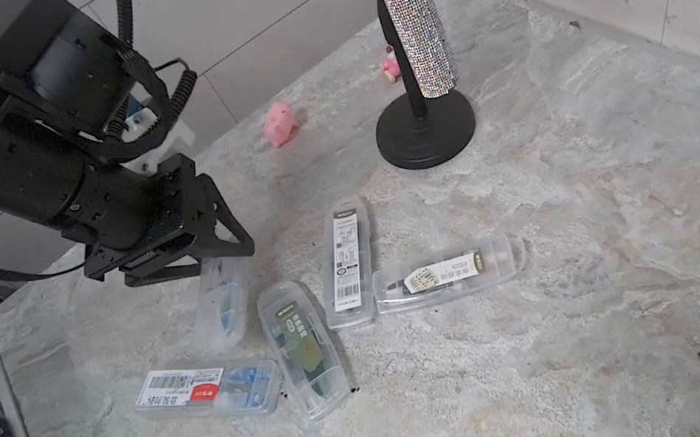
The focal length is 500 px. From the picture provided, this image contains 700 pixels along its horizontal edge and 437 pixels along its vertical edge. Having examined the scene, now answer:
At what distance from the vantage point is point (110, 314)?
58.9 cm

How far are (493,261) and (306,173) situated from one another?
26.4 centimetres

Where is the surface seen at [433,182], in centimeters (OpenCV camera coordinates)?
(9.3, -3.6, 53.6)

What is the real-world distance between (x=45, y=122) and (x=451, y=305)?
30.4 cm

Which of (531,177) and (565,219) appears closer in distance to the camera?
(565,219)

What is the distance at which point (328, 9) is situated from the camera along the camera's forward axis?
779 mm

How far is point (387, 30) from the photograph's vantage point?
48.4 cm

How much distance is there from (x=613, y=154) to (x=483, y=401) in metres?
0.270

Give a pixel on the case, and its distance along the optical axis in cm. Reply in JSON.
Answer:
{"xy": [223, 301], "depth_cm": 54.1}

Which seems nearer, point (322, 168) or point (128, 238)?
point (128, 238)

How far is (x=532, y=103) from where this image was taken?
21.61 inches

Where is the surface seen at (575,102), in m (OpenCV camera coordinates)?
(0.254, -0.123, 0.525)

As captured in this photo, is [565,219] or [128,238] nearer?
[128,238]

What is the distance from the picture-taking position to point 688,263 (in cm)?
36.6

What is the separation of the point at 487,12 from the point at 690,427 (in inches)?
21.73

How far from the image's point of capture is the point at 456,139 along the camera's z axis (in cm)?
53.7

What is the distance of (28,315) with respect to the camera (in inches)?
24.98

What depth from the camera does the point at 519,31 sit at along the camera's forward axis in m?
0.628
